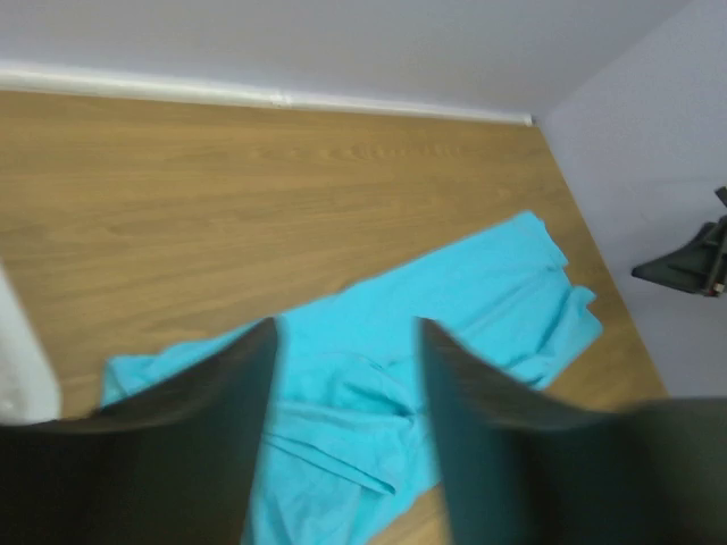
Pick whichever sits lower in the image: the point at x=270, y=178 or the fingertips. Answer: the fingertips
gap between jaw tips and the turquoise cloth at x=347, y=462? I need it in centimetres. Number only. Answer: 27.9
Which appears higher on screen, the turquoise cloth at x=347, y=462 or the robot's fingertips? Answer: the robot's fingertips
